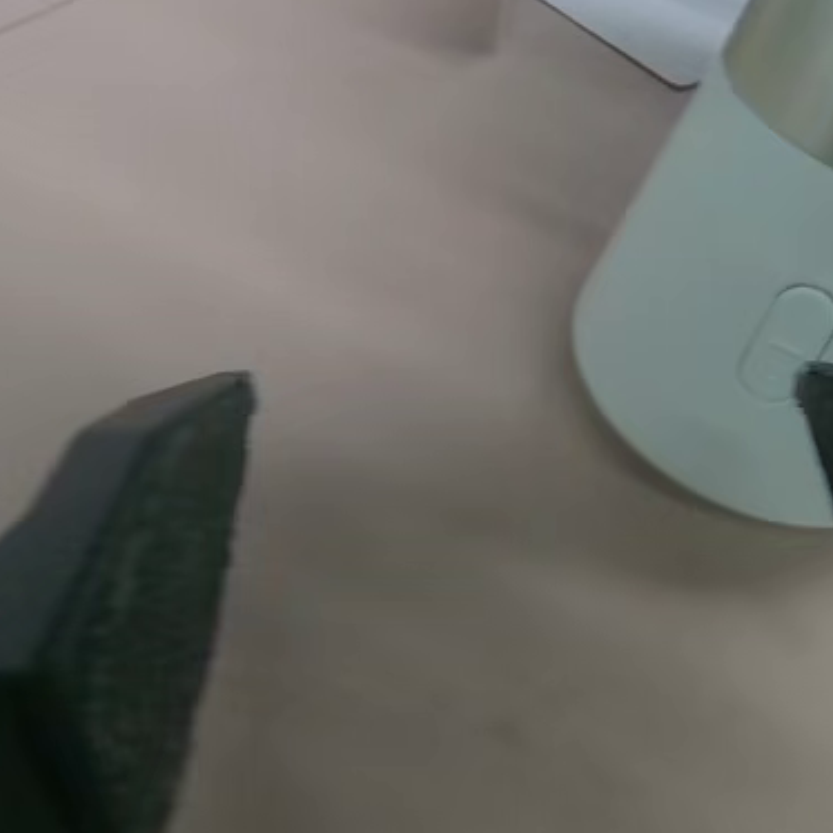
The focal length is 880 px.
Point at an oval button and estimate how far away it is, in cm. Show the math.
Position in the image: (798, 337)
Opposite edges: (755, 395), (821, 289)
Span in the image = sqrt((821 - 755)**2 + (395 - 289)**2) = 125 px
Real span ~ 2.3 cm
Depth = focal length * real span / span in the image = 880 * 2.3 / 125 = 16.2 cm
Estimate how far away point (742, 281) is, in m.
0.16
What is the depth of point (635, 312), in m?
0.18
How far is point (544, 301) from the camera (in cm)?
21.7
